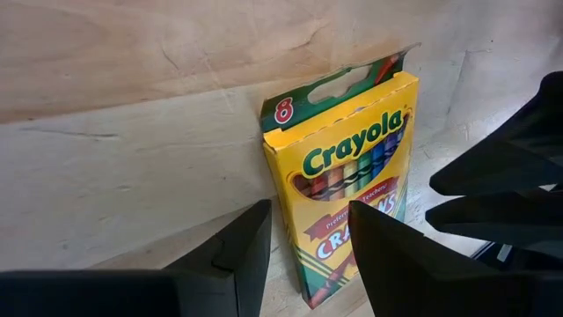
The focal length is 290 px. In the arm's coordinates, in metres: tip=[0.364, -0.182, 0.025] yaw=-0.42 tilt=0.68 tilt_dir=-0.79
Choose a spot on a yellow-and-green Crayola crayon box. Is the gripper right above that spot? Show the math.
Yellow-and-green Crayola crayon box: at (339, 139)
Going straight down, the gripper lands at: (310, 210)
Gap right in the image ~ 0.012 m
Gap up in the image ~ 0.026 m
Image right, in the arm's axes = (cos(yaw), sin(yaw)) = (cos(-0.42), sin(-0.42)) = (0.913, -0.408)
Image up, in the arm's axes = (-sin(yaw), cos(yaw)) = (0.408, 0.913)
Move = gap right * image right + gap up * image up = 0.012 * (0.913, -0.408) + 0.026 * (0.408, 0.913) = (0.022, 0.019) m
Goal = tip + move = (0.364, -0.182) + (0.022, 0.019) = (0.386, -0.163) m
Distance to move = sqrt(0.022**2 + 0.019**2) = 0.029 m
Lined up (within 0.02 m)? 0.029 >= 0.02, so no
